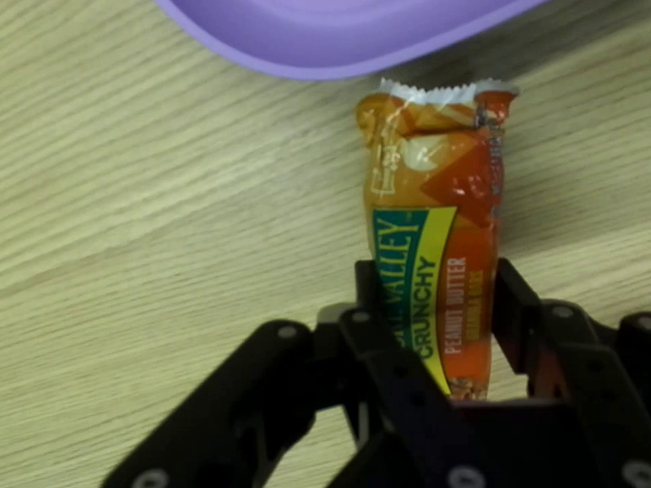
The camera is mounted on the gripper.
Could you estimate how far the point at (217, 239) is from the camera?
The depth is 0.219 meters.
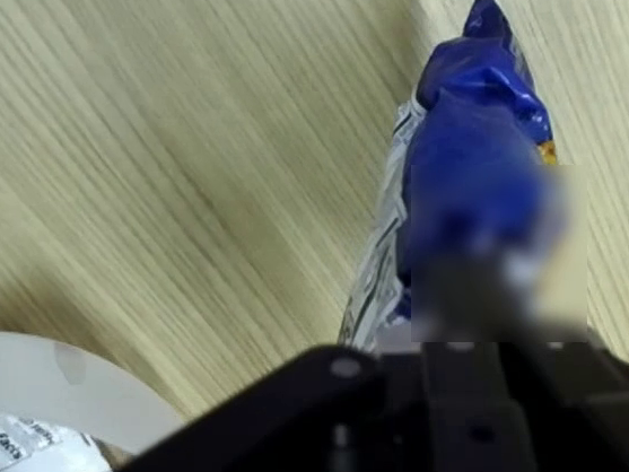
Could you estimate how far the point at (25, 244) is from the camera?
The depth is 0.309 meters.
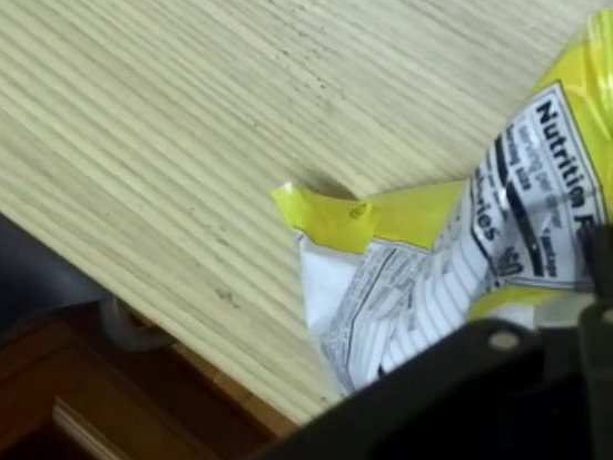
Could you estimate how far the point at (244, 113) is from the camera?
The depth is 0.274 meters.
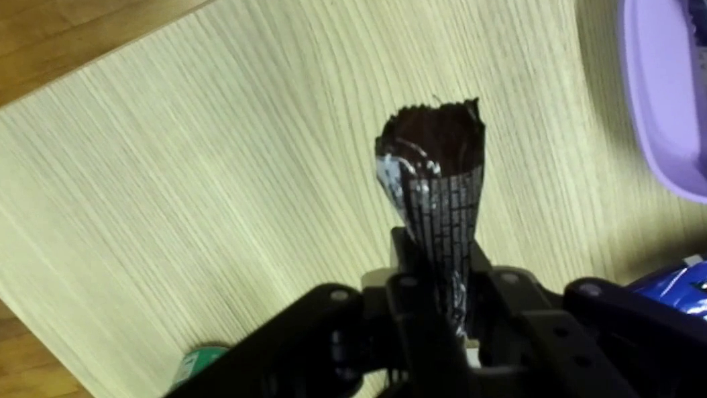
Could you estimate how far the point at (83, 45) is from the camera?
The depth is 0.976 meters.
